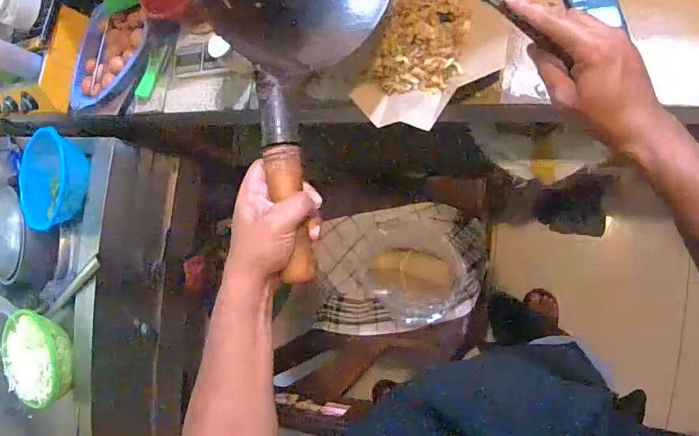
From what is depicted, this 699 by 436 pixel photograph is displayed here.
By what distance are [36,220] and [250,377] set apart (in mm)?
827

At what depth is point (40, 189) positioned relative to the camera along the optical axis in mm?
939

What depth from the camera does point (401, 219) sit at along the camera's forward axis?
3.319 feet

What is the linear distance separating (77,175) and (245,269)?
0.733 meters

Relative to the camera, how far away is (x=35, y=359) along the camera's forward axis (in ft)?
2.855

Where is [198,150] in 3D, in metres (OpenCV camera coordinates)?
(-0.386, -0.166, 1.199)

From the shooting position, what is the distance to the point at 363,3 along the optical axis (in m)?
0.568

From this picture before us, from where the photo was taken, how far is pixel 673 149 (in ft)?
0.956

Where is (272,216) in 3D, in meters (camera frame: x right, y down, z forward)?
(-0.069, -0.001, 0.432)

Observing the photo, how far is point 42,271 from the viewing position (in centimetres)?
98.9

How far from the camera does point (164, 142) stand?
1060mm

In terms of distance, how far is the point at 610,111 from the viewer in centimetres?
30.6

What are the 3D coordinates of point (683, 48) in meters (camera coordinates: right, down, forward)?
(0.461, -0.219, 0.524)

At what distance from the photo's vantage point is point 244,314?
436 millimetres
